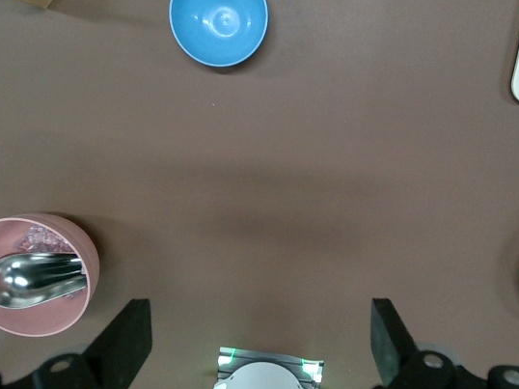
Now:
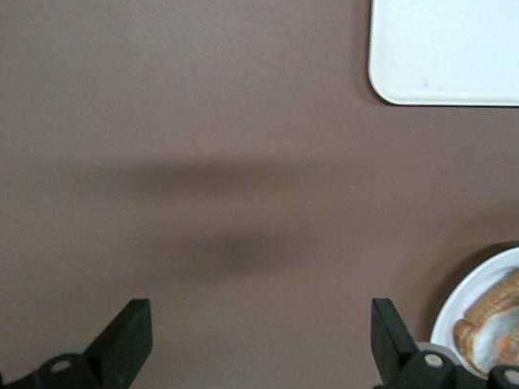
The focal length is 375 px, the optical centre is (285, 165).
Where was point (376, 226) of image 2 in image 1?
[501, 182]
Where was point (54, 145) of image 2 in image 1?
[325, 107]
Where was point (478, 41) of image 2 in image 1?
out of view
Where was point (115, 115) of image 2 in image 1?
[358, 94]
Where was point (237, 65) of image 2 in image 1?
[430, 72]
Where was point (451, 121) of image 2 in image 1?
out of view
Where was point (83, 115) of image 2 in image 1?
[342, 92]
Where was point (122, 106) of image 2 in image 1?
[363, 90]
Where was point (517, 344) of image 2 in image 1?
out of view
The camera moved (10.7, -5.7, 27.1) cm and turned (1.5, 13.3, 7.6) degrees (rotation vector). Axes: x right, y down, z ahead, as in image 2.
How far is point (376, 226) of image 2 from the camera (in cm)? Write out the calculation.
Same point in image 1: (501, 182)
Lens distortion: small
Without the rotation = (501, 182) rotated by (-1.5, -13.3, -7.6) degrees = (398, 169)
Parallax in y = 169 - 226 = -57 px
Pixels from centre = 169 - 165 = 4 px
Depth = (focal length × move down - pixels from centre × move ahead) / parallax = (375 × (-5.7) - 4 × 27.1) / (-57) = (-2137.5 - 108.4) / (-57) = -2245.9 / (-57) = 39.4 cm
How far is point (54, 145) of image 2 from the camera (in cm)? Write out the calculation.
Same point in image 1: (325, 107)
Lens distortion: small
Without the rotation = (325, 107) rotated by (-1.5, -13.3, -7.6) degrees = (230, 118)
Parallax in x = 230 - 54 = 176 px
Pixels from centre = 230 - 285 = -55 px
Depth = (focal length × move right - pixels from centre × move ahead) / parallax = (375 × 10.7 - (-55) × 27.1) / 176 = (4012.5 - (-1490.5)) / 176 = 5503 / 176 = 31.3 cm
